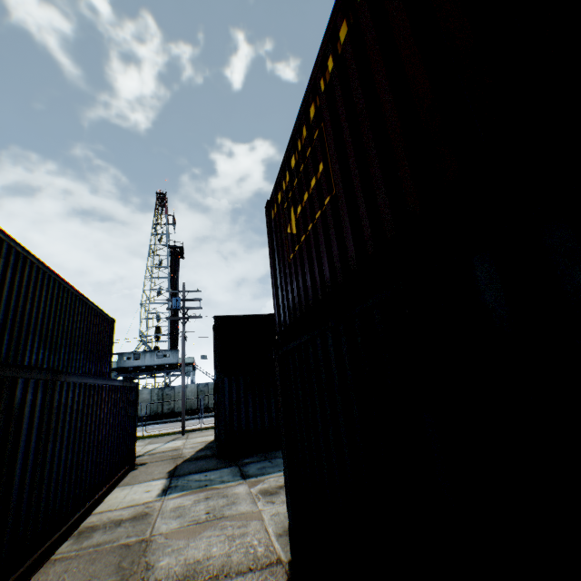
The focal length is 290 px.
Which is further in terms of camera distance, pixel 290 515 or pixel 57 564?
pixel 57 564

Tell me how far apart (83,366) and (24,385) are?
21.9 feet

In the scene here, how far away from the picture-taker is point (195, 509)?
6199mm

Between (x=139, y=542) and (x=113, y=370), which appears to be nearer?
(x=139, y=542)

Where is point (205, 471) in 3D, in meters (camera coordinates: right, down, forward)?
(-2.66, 5.67, 9.09)

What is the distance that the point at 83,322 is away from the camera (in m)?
10.2

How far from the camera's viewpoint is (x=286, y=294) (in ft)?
16.2

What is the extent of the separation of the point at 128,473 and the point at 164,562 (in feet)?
22.6

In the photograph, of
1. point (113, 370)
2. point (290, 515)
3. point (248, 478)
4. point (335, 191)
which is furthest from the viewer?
point (113, 370)

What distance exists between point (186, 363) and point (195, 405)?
7.20 meters

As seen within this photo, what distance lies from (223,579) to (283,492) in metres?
3.03

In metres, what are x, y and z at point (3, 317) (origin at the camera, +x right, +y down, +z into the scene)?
(-5.98, 0.56, 6.05)

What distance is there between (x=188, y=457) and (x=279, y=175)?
11.2m

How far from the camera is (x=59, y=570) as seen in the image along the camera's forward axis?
4.45 m

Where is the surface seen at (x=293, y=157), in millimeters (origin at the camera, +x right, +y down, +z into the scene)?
(49, -2037, 4449)

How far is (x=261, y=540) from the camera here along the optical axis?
4.67 m

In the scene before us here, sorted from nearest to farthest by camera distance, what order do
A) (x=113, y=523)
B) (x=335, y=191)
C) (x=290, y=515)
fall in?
(x=335, y=191) → (x=290, y=515) → (x=113, y=523)

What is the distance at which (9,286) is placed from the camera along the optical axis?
6.29 metres

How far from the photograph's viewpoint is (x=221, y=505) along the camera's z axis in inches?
248

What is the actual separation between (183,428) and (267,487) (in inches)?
506

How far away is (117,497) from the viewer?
759 centimetres

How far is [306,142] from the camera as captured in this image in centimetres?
390
